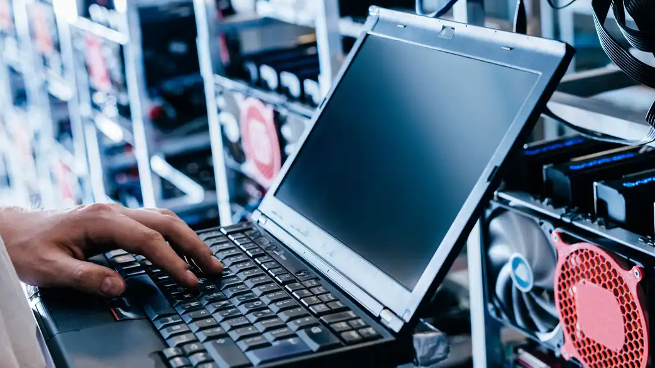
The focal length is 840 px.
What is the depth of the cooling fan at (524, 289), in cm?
96.5
